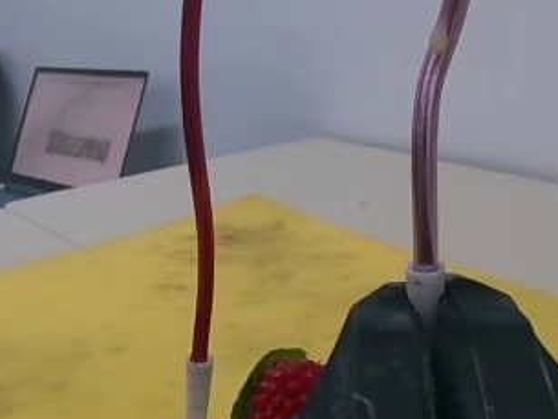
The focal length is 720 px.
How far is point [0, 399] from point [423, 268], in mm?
268 mm
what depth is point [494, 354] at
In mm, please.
72 mm
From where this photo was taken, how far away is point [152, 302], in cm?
39.8 cm
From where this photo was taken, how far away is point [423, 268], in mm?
91 mm
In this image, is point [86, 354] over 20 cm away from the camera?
Yes
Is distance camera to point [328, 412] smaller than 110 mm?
Yes
